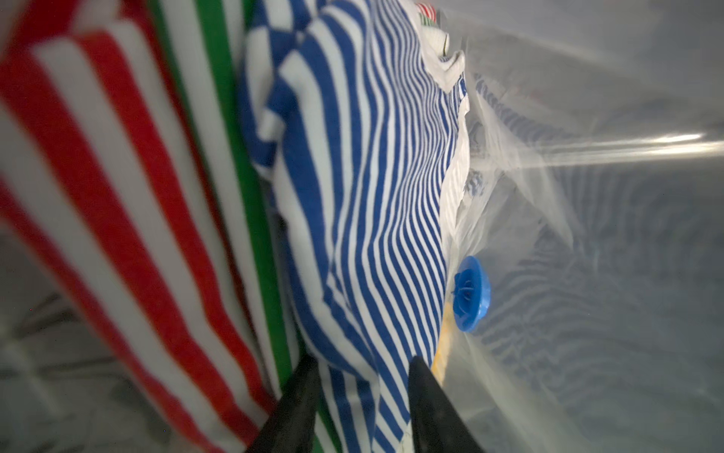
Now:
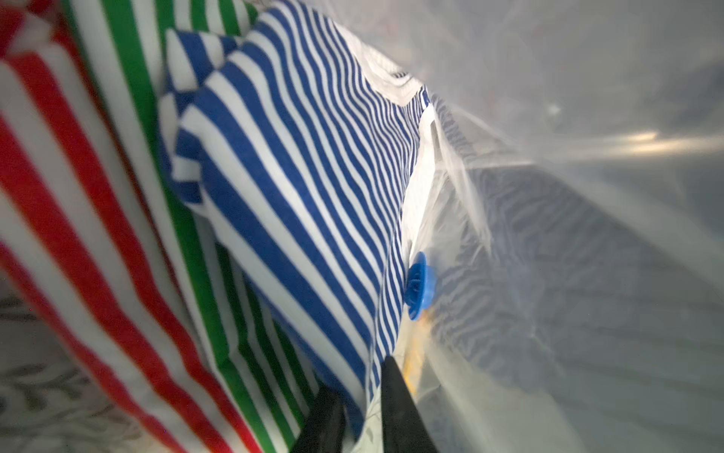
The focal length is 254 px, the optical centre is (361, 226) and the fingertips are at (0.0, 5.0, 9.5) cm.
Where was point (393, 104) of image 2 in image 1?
[440, 90]
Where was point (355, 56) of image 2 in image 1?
[415, 30]
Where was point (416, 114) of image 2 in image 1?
[456, 103]
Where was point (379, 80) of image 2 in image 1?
[431, 62]
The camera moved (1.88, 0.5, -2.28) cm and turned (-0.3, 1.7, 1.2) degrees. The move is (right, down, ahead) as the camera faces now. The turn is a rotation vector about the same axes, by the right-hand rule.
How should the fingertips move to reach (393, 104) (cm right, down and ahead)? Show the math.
Match in image 1: (440, 90)
Lens distortion: small
Corrected for the turn = (440, 90) rotated by (0.3, -1.7, -1.2) degrees = (429, 88)
Disparity in x = 429 - 393 = 36 px
Pixels from centre = 429 - 361 = 68 px
Depth = (focal length * move right - pixels from centre * move ahead) / disparity = (254 * 1.88 - 68 * (-2.28)) / 36 = (477.52 - (-155.04)) / 36 = 632.56 / 36 = 17.6 cm
Right of the camera ≈ 2.2 cm
Down from the camera ≈ -7.9 cm
From the fingertips = (right, down, depth) - fingertips = (2.2, -7.9, 17.6) - (0.0, 5.0, 9.5) = (2.2, -12.9, 8.1) cm
Between the fingers? no
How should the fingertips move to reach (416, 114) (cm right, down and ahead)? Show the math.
Match in image 1: (456, 103)
Lens distortion: small
Corrected for the turn = (456, 103) rotated by (0.3, -1.7, -1.2) degrees = (445, 101)
Disparity in x = 445 - 416 = 29 px
Pixels from centre = 445 - 361 = 84 px
Depth = (focal length * move right - pixels from centre * move ahead) / disparity = (254 * 1.88 - 84 * (-2.28)) / 29 = (477.52 - (-191.52)) / 29 = 669.04 / 29 = 23.1 cm
Right of the camera ≈ 5.0 cm
Down from the camera ≈ -9.5 cm
From the fingertips = (right, down, depth) - fingertips = (5.0, -9.5, 23.1) - (0.0, 5.0, 9.5) = (5.0, -14.5, 13.6) cm
Between the fingers? no
